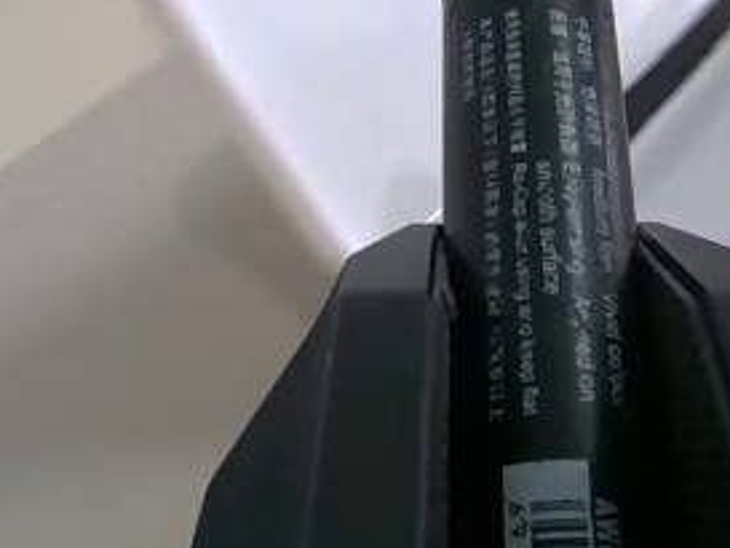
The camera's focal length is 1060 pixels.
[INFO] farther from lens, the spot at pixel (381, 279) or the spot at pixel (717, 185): The spot at pixel (717, 185)
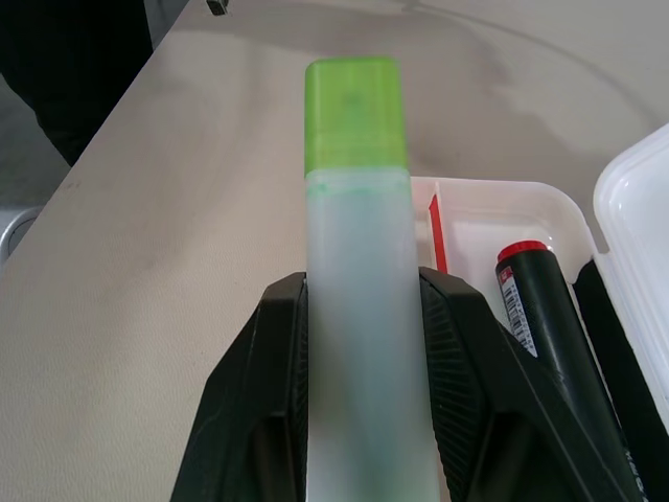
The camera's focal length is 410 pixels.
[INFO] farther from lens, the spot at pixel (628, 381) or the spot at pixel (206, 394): The spot at pixel (628, 381)
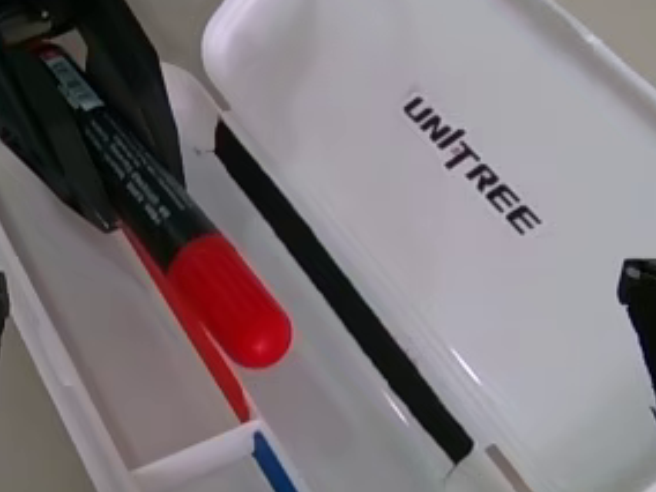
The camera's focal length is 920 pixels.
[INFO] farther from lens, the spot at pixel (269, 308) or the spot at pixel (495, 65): The spot at pixel (495, 65)
